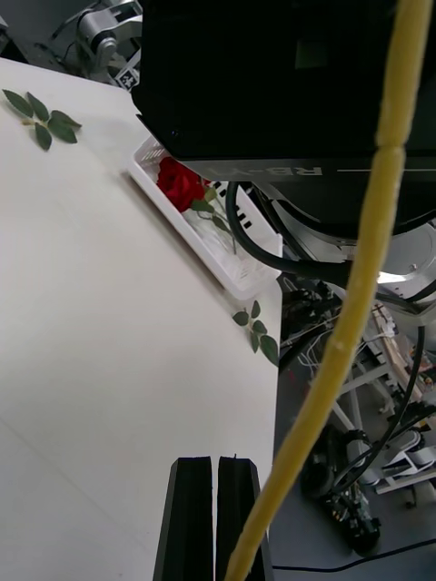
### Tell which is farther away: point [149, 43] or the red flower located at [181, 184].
The red flower located at [181, 184] is more distant.

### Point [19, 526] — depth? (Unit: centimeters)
I'd estimate 23.9 cm.

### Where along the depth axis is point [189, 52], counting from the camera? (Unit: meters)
Estimated at 0.087 m.

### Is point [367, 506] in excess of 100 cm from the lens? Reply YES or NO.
YES

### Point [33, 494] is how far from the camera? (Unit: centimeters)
I'd say 25.7 cm.

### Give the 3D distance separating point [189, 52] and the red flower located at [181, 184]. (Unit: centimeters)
Just about 67.7 cm.

